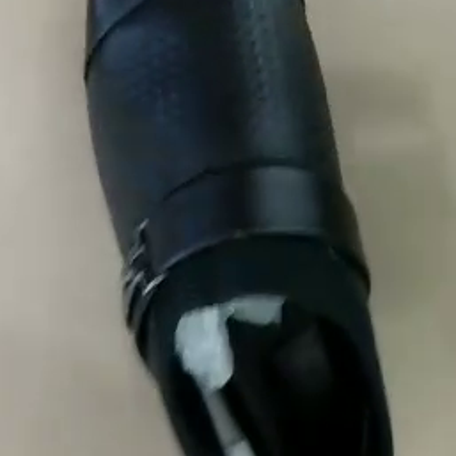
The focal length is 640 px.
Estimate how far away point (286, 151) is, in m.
0.188
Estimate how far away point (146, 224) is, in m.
0.191
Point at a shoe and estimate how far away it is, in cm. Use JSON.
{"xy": [210, 112], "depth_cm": 18.7}
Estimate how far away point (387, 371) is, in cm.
28.4
